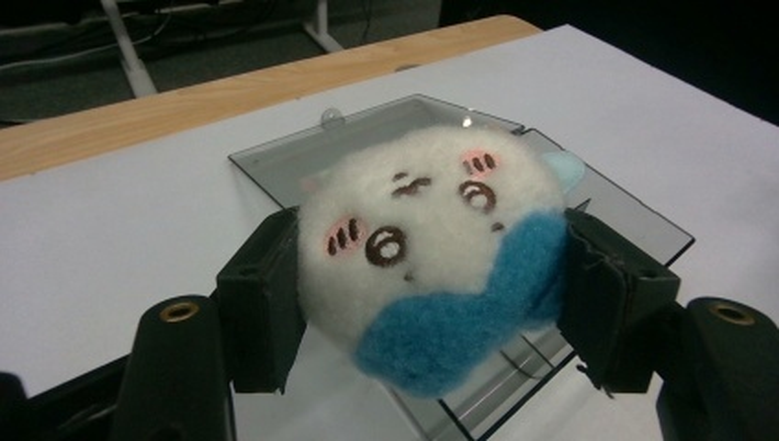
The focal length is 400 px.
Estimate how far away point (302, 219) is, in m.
0.089
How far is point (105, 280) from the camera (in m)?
0.223
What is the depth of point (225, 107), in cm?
37.5
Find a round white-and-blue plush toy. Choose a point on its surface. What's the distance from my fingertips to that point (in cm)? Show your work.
Where the fingertips would meet: at (423, 247), depth ~ 11.4 cm
Round white-and-blue plush toy: at (434, 234), depth ~ 6.7 cm
Ahead = object depth - fingertip depth = 6.7 - 11.4 = -4.7 cm
Right of the fingertips ~ -0.2 cm
Down from the fingertips ~ -0.5 cm
Total distance = sqrt(ahead**2 + right**2 + down**2) = sqrt((-4.7)**2 + (-0.2)**2 + (-0.5)**2) = 4.7 cm
